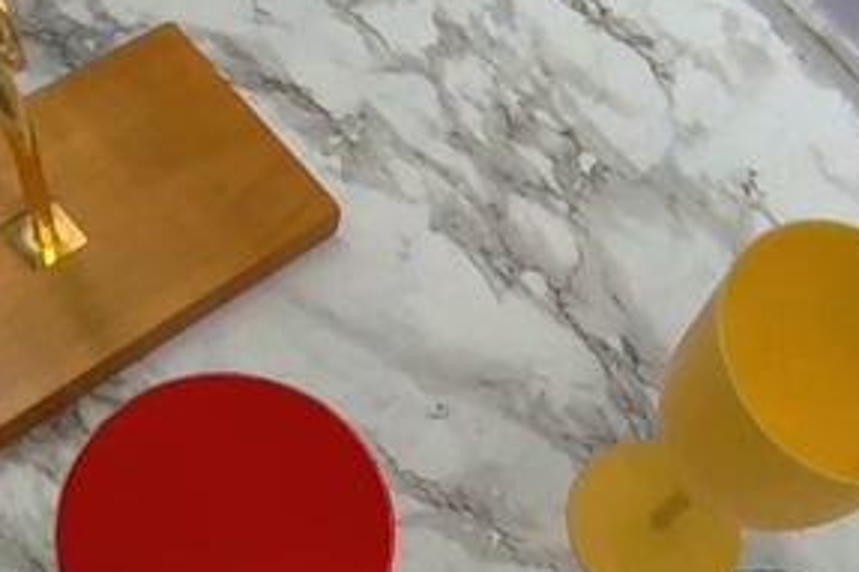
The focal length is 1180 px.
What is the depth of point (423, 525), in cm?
47.4
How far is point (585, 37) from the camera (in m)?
0.584
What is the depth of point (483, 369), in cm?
50.4
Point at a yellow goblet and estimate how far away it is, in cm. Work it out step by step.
Position in the image: (821, 381)
Endpoints: (700, 315), (818, 523)
Size in the image = sqrt((818 - 700)^2 + (523 - 315)^2) = 239 px
Real size: about 7.2 cm
Distance from the camera = focal length * real size / size in the image = 1180 * 7.2 / 239 = 35.5 cm
